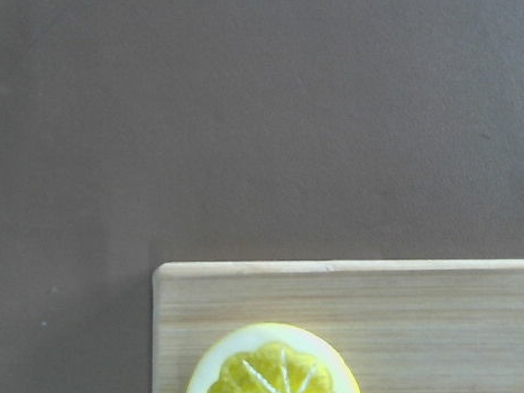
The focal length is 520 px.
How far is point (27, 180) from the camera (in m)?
0.215
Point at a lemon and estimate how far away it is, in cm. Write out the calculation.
Pixel: (270, 369)
Edge pixels: (194, 371), (349, 371)
Size in the image = 349 - 194 = 155 px
Real size ≈ 5.1 cm
Distance from the camera = focal length * real size / size in the image = 520 * 5.1 / 155 = 17.1 cm
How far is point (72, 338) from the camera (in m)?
0.208
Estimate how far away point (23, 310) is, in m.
0.210
